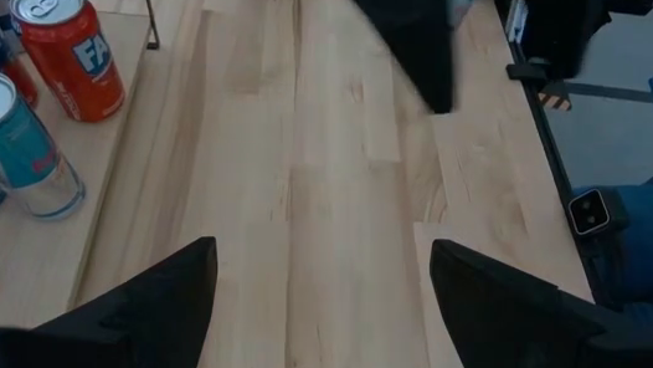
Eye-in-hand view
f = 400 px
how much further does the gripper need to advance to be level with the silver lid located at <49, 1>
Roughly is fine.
about 27 centimeters
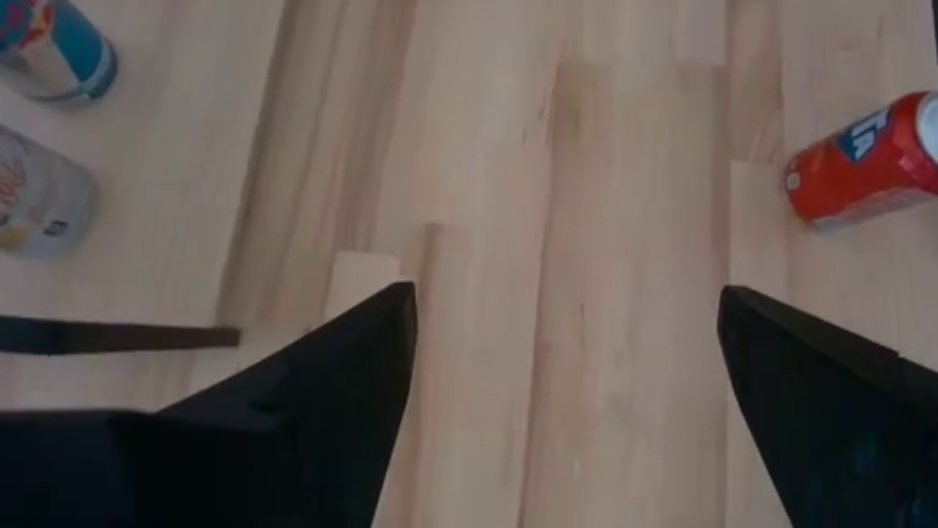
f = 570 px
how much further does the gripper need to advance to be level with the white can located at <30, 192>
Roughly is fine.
about 15 centimeters
